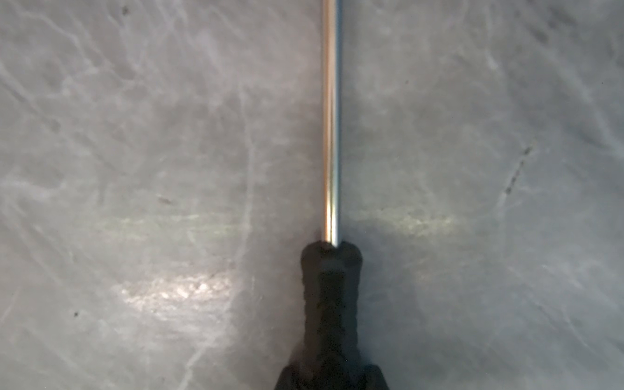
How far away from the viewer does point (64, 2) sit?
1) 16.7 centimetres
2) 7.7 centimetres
2
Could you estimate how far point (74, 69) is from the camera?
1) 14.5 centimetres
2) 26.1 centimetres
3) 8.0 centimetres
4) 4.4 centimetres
3
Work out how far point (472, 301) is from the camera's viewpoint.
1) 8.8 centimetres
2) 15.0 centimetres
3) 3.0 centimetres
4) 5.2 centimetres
1
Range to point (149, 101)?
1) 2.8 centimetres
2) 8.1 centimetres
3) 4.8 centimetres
2
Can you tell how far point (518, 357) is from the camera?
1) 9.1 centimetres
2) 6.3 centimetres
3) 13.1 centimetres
1
